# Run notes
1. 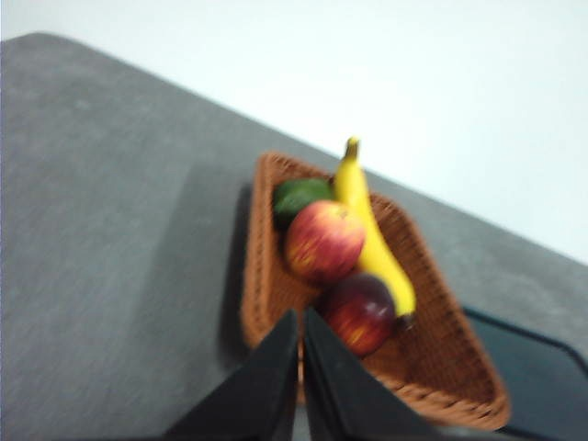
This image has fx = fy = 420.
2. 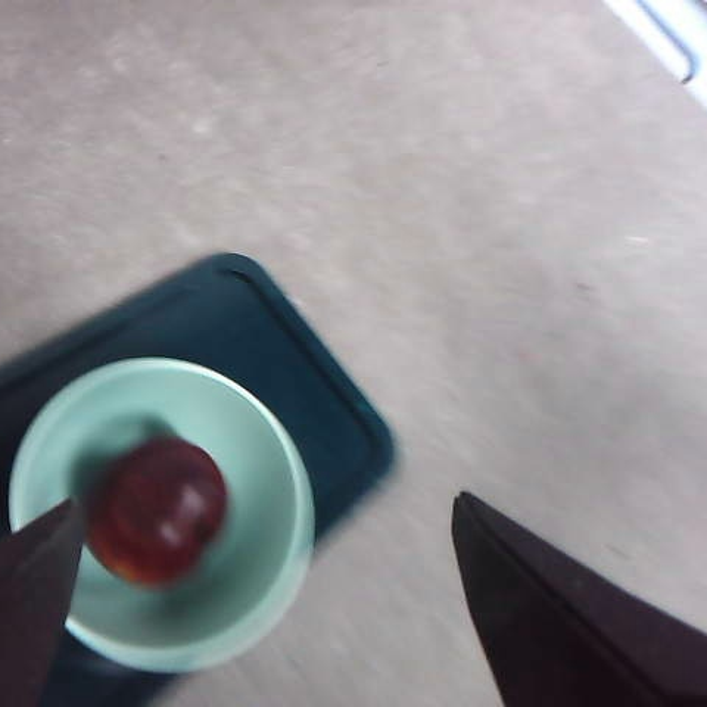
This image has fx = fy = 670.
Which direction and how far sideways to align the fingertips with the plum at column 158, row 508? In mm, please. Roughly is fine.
Left 49 mm.

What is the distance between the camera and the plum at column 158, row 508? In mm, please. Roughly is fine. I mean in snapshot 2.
Approximately 286 mm.

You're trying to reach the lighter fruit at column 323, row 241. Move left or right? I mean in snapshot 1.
Right.

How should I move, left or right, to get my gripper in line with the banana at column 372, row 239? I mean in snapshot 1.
Right.

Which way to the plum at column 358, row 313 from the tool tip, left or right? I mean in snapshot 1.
Right.

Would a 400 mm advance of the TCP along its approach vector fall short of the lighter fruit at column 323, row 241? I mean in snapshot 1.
No.

